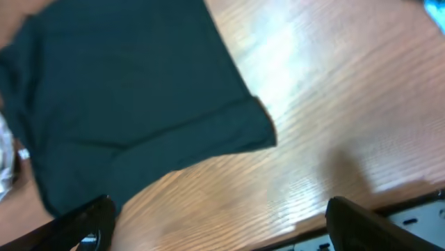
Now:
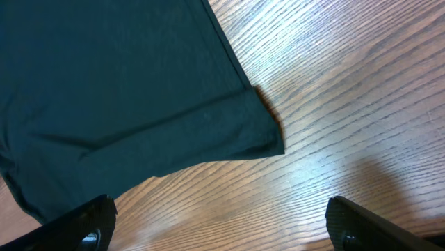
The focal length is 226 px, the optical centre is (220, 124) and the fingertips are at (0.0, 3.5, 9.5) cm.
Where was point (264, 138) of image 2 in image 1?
[261, 134]
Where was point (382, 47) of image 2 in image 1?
[337, 71]
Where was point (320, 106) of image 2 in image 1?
[300, 111]
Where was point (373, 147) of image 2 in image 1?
[337, 139]
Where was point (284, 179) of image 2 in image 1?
[277, 168]
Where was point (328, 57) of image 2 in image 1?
[304, 77]
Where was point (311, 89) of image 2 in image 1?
[293, 99]
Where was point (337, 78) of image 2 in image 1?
[310, 91]
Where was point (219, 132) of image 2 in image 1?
[227, 131]
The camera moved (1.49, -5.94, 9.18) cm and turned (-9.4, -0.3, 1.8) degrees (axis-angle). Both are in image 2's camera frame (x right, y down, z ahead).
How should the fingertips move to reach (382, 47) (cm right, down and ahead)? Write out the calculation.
Same point in image 1: (337, 71)
Lens distortion: small
With the camera's turn undone = (337, 71) rotated by (9.4, 0.3, -1.8) degrees = (343, 26)
Disparity in x = 343 - 382 = -39 px
Pixels from centre = 343 - 220 = 123 px
Depth = (focal length * move right - pixels from centre * move ahead) / disparity = (226 * 1.49 - 123 * 9.18) / (-39) = (336.74 - 1129.14) / (-39) = -792.4 / (-39) = 20.3 cm
Right of the camera: about 14.7 cm
Down from the camera: about -7.0 cm
From the fingertips = (right, down, depth) - fingertips = (14.7, -7.0, 20.3) - (0.0, 3.5, 9.5) = (14.7, -10.5, 10.8) cm
Is that point where the fingertips would close? no
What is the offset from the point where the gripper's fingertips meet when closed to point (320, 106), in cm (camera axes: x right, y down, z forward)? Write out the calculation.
Same point in image 1: (300, 111)
Lens distortion: small
With the camera's turn undone = (300, 111) rotated by (9.4, 0.3, -1.8) degrees = (302, 70)
Disparity in y = 70 - 106 = -36 px
Pixels from centre = 70 - 124 = -54 px
Depth = (focal length * move down - pixels from centre * move ahead) / disparity = (226 * (-5.94) - (-54) * 9.18) / (-36) = (-1342.44 - (-495.72)) / (-36) = -846.72 / (-36) = 23.5 cm
Right of the camera = (x - centre x) * depth / focal length = (320 - 220) * 23.5 / 226 = 10.4 cm
Down from the camera = (y - centre y) * depth / focal length = (106 - 124) * 23.5 / 226 = -1.9 cm
From the fingertips = (right, down, depth) - fingertips = (10.4, -1.9, 23.5) - (0.0, 3.5, 9.5) = (10.4, -5.4, 14.0) cm
Is that point where the fingertips would close? no
